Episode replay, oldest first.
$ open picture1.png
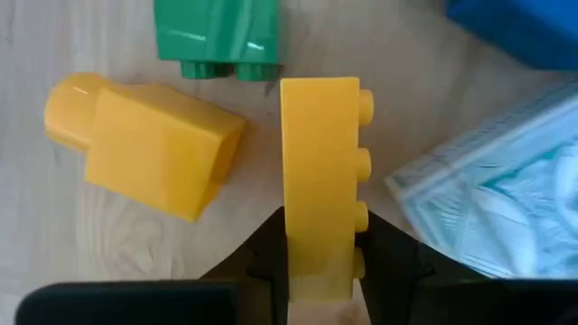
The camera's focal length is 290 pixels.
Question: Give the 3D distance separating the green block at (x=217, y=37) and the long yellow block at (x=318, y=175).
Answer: 4.9 centimetres

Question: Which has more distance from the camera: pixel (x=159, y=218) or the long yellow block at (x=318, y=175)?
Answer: Pixel (x=159, y=218)

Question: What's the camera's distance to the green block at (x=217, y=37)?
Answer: 8.4 centimetres

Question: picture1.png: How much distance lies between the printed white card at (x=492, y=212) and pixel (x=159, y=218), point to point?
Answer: 13.8 centimetres

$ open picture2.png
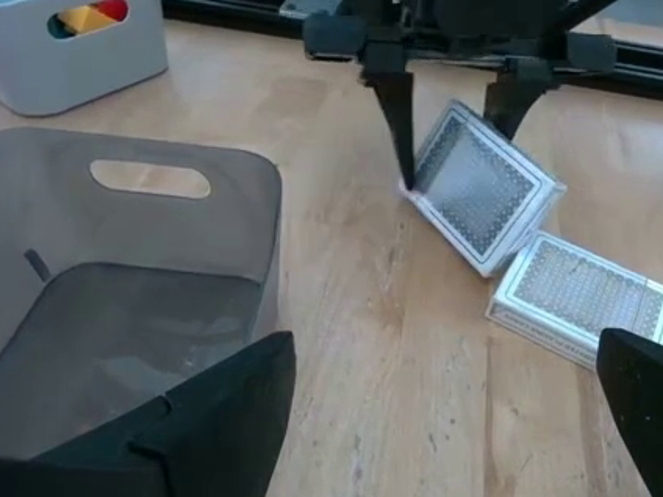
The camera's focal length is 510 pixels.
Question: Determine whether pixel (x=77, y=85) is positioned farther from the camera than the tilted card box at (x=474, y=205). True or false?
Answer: True

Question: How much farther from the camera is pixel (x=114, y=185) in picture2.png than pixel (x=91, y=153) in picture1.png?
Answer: 25.3 centimetres

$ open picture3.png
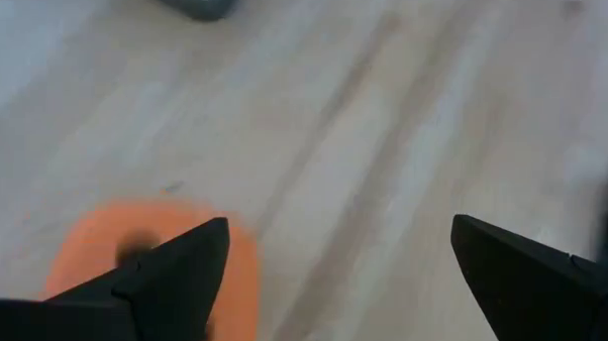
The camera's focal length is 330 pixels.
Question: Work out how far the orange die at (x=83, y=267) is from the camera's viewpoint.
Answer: 19.8 centimetres

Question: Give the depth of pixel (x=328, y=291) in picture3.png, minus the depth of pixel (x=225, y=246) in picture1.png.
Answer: 8.1 centimetres

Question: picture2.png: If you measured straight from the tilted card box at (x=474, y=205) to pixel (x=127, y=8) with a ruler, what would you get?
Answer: 29.5 centimetres

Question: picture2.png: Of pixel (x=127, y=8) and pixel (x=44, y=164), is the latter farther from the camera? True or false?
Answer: False

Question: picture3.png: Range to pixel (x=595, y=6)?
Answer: 31.9 centimetres

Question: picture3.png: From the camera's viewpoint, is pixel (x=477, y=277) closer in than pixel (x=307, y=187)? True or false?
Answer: True

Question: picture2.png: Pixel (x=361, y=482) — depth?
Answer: 21.6 centimetres

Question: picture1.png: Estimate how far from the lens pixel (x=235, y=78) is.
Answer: 11.4 centimetres

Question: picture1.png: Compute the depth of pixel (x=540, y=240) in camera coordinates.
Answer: 10.6 centimetres

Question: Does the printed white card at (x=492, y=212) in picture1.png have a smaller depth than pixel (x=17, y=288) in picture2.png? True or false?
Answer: True

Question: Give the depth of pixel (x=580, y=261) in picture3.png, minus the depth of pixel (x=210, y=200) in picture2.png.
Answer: -18.4 centimetres

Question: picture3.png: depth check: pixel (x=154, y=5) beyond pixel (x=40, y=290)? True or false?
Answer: True

